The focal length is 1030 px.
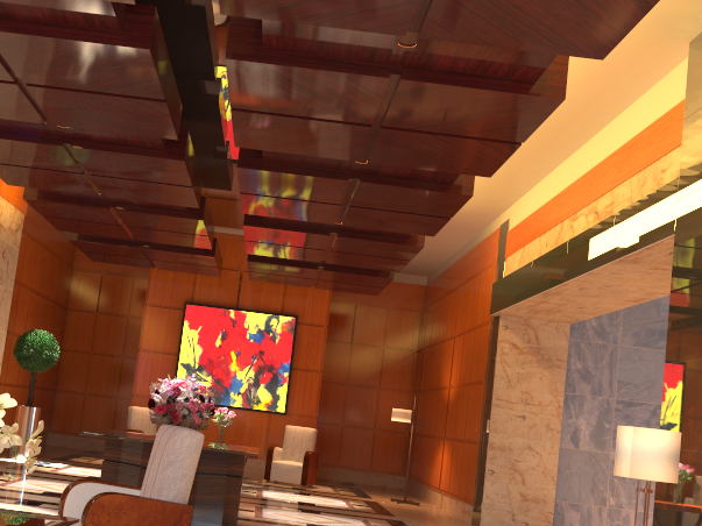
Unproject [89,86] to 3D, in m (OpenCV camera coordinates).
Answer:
(-1.90, -1.28, 7.39)

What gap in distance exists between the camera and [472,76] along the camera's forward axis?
6.64 m

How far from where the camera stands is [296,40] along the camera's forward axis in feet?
20.8

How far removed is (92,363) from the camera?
19.7 metres

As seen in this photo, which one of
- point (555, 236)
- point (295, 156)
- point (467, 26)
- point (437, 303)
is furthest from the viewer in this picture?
point (437, 303)

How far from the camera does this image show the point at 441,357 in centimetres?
1736

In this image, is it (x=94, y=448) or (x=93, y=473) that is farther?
(x=94, y=448)

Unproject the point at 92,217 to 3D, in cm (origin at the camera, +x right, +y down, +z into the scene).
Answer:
(-324, -58, 1277)

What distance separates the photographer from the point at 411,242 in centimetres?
1236

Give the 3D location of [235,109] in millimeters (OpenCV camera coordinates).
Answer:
(-855, -1132, 7627)

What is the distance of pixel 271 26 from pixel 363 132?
1.81m

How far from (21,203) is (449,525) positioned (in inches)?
286

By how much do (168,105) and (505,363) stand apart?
7.07 m

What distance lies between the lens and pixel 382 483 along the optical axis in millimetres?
19931

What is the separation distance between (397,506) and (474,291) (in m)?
3.34

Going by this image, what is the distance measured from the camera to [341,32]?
616cm

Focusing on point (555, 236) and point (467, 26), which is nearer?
point (467, 26)

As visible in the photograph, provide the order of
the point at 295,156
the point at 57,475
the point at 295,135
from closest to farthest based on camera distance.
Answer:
the point at 295,135, the point at 295,156, the point at 57,475

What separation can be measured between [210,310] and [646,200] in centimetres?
1071

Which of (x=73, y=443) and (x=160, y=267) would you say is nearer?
(x=160, y=267)

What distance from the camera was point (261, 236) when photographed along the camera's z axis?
42.2ft

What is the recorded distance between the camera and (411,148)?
8149 millimetres

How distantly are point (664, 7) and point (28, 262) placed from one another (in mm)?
11748
